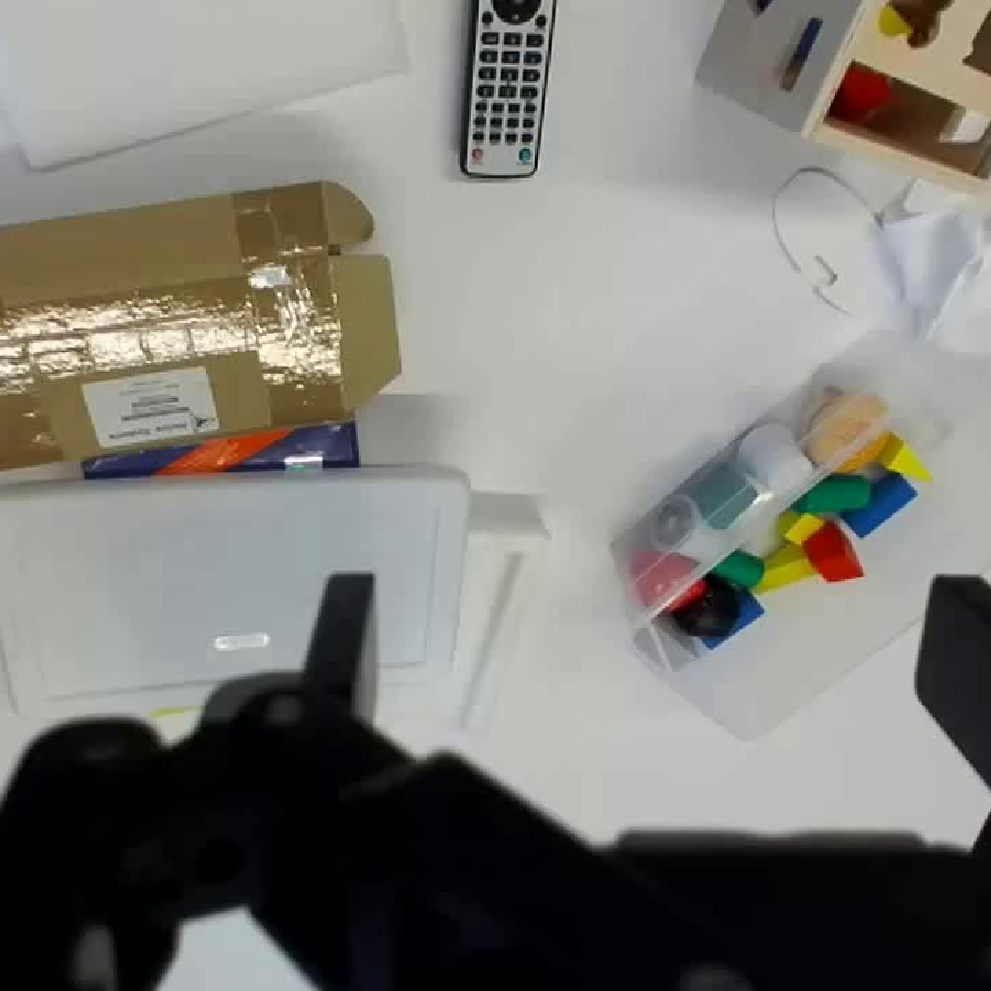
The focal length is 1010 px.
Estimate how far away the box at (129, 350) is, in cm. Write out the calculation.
Real span ≈ 15.3 cm
Endpoints: (110, 212), (143, 448)
Span in pixels = sqrt((143 - 110)^2 + (448 - 212)^2) = 238 px
Depth = focal length * real span / span in pixels = 1010 * 15.3 / 238 = 64.9 cm
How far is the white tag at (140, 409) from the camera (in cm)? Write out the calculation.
Real span ≈ 7.8 cm
Endpoints: (92, 417), (214, 397)
Span in pixels = sqrt((214 - 92)^2 + (417 - 397)^2) = 124 px
Depth = focal length * real span / span in pixels = 1010 * 7.8 / 124 = 63.5 cm
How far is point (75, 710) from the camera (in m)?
0.78
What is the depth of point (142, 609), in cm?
73.7
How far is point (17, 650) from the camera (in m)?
0.73
